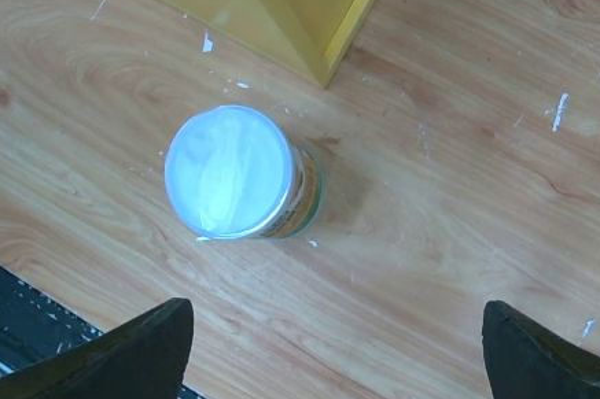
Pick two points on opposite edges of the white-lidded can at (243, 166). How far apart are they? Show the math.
True span ≈ 7.3 cm
Edge pixels: (243, 107), (243, 237)
Span in the image = 237 - 107 = 130 px
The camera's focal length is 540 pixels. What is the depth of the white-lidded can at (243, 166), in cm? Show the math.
Depth = focal length × true span / span in the image = 540 × 7.3 / 130 = 30.3 cm
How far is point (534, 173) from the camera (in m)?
0.354
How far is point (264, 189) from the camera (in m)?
0.290
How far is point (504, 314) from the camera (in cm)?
13.0
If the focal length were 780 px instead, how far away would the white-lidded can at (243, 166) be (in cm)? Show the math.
Depth = focal length × true span / span in the image = 780 × 7.3 / 130 = 43.8 cm
